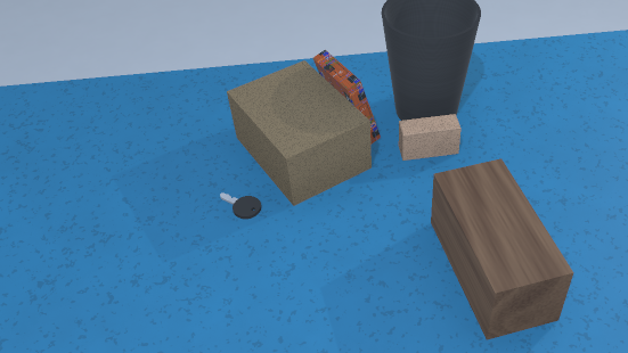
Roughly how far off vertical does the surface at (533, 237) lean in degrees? 90
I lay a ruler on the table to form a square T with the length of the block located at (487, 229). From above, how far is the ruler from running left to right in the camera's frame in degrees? 8
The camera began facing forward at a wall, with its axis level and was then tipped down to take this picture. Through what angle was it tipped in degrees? 44
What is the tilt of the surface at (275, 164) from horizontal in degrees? 90
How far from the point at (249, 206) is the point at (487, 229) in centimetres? 22.1
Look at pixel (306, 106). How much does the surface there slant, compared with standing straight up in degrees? 90
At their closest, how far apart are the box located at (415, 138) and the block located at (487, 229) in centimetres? 7.5
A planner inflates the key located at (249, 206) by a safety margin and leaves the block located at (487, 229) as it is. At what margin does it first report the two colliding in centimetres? 15.3
